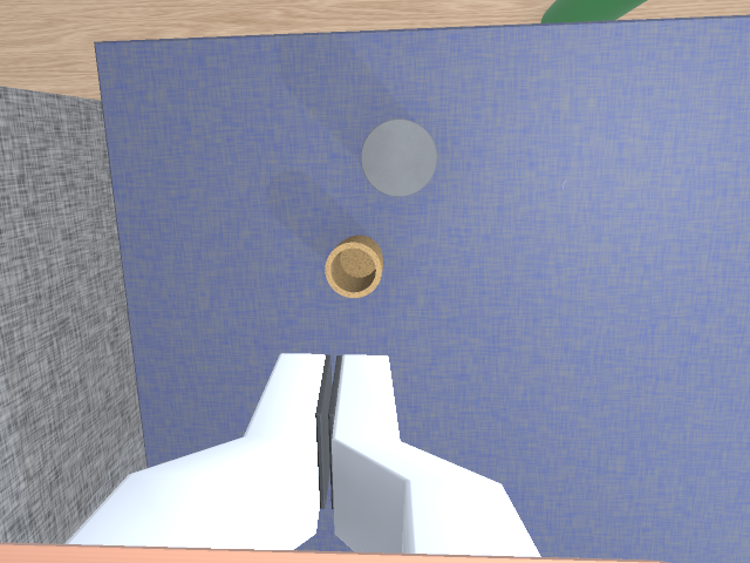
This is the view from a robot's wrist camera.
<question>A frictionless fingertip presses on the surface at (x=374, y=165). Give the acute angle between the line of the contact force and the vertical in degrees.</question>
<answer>0°</answer>
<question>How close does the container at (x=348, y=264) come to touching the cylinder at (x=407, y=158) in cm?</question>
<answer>3.9 cm</answer>
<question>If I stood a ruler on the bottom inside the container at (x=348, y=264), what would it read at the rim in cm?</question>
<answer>4.2 cm</answer>
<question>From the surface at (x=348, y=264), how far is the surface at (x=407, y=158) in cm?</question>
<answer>10.9 cm</answer>
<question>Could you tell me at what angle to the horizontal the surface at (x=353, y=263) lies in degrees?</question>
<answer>0°</answer>
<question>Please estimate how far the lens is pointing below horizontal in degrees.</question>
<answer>76°</answer>
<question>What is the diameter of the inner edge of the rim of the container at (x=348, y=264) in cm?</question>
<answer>3.2 cm</answer>
